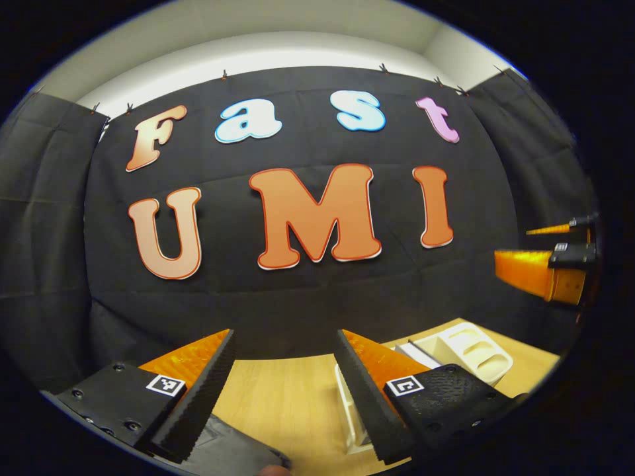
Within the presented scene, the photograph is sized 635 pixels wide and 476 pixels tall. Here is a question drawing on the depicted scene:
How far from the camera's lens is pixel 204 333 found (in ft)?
1.989

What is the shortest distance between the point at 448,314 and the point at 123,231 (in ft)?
4.443

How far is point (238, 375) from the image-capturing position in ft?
1.743

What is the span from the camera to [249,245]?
1.993ft

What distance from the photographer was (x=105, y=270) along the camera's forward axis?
53.8cm

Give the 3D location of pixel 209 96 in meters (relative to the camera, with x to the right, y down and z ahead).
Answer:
(-0.404, -0.670, 0.595)

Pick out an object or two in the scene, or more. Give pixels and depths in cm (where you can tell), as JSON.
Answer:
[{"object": "wooden table", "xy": [284, 396], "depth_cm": 42.6}, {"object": "schoolbag", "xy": [231, 453]}, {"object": "white bookshelf", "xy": [469, 350]}]

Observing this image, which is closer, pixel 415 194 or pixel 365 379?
pixel 365 379

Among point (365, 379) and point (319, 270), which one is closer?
point (365, 379)

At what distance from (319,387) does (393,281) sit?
44.7 centimetres

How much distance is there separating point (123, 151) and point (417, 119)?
4.030ft

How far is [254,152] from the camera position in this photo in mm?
613

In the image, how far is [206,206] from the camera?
1.936 ft

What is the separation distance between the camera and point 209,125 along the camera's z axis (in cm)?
59.9

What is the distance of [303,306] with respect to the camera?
2.102 ft

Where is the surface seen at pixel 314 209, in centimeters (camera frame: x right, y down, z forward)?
(-0.7, -9.4, 61.9)

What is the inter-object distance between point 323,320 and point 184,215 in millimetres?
602
